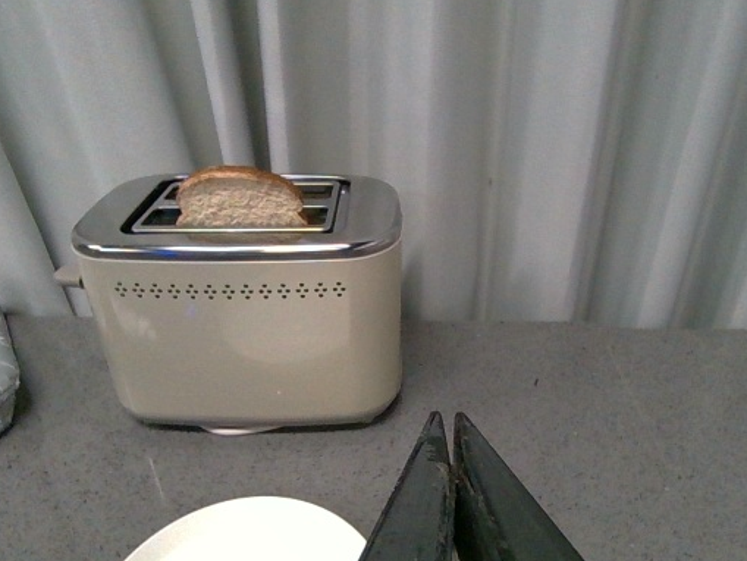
Someone sharing the camera's viewpoint is told to glance toward the toaster. With 12 o'clock straight ahead, should they glance nearer 3 o'clock or 9 o'clock? 9 o'clock
Suppose the robot wants the toaster dead centre in its view. Should it rotate the camera left or right? left
